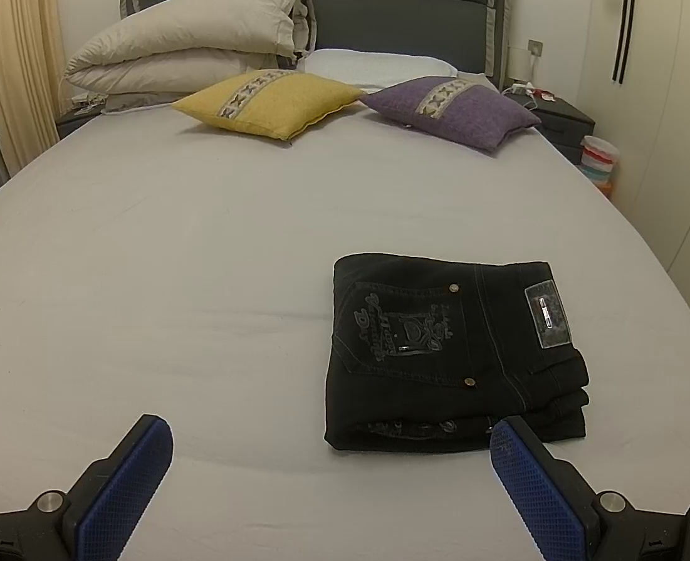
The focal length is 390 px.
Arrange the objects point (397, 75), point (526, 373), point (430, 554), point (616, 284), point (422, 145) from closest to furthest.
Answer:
point (430, 554) < point (526, 373) < point (616, 284) < point (422, 145) < point (397, 75)

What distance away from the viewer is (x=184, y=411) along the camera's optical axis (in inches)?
13.90

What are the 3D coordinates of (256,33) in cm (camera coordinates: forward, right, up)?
(114.5, -30.4, 88.2)

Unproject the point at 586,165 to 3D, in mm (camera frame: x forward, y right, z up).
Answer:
(1611, 1208, 600)

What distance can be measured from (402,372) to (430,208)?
401 mm

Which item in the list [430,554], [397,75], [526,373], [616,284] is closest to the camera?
[430,554]

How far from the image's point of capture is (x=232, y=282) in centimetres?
50.8

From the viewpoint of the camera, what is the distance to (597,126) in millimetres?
1732

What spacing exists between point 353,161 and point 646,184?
1538 mm

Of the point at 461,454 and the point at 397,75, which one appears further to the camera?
the point at 397,75

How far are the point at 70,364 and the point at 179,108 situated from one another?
79.6 cm

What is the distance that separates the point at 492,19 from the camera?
5.090ft

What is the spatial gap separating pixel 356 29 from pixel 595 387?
1.799 meters

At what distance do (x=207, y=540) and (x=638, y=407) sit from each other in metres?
0.489

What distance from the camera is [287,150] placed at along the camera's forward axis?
0.877 meters

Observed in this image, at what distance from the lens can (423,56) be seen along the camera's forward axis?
5.067 feet

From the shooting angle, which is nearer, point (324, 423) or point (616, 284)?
point (324, 423)

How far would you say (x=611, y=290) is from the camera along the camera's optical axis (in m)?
0.518

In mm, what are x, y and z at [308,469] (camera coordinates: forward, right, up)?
(313, -32, -167)

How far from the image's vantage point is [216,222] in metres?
0.628

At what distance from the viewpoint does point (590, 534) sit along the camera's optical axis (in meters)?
0.060

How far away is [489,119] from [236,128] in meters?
0.647

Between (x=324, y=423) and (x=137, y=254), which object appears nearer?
(x=324, y=423)
